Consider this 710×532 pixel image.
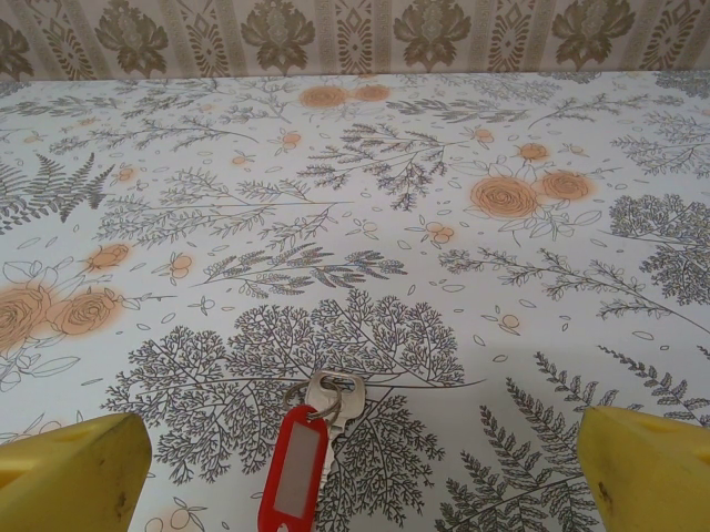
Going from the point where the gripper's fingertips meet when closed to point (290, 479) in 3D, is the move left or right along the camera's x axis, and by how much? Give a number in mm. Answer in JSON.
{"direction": "left", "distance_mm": 25}

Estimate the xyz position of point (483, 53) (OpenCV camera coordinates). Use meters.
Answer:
(0.118, -0.201, 0.407)

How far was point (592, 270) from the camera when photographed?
22.4 cm

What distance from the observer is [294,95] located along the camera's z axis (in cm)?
36.5

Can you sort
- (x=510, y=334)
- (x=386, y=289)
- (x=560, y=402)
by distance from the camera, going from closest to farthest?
1. (x=560, y=402)
2. (x=510, y=334)
3. (x=386, y=289)

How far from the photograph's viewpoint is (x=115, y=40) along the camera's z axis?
0.413m

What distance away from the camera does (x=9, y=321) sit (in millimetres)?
217

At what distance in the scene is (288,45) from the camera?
1.347 feet

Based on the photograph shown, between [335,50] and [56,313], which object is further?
[335,50]

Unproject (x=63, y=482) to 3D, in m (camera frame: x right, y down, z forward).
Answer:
(-0.047, 0.035, 0.068)

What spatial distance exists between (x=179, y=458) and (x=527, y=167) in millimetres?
257

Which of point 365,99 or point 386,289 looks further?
point 365,99

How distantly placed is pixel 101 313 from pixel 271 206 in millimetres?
110

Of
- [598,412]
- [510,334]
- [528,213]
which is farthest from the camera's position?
[528,213]

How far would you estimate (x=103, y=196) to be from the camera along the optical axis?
0.283m

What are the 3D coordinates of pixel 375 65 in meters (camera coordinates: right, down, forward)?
(0.017, -0.195, 0.420)

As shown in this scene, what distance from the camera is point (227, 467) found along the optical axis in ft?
0.545

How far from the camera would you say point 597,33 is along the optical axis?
1.275ft

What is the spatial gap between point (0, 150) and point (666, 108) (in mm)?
512

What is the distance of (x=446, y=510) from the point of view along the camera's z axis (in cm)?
15.3

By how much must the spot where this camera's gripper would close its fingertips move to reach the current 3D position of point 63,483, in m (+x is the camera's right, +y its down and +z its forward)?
(-0.048, -0.001, -0.025)

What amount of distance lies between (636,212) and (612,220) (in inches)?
0.67

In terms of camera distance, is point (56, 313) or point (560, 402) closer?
point (560, 402)

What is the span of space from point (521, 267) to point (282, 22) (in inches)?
12.63

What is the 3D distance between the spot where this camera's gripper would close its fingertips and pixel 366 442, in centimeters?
8.4

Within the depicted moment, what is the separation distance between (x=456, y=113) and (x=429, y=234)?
0.137 meters

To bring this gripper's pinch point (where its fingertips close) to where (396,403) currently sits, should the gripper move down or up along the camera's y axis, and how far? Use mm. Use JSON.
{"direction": "down", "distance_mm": 22}
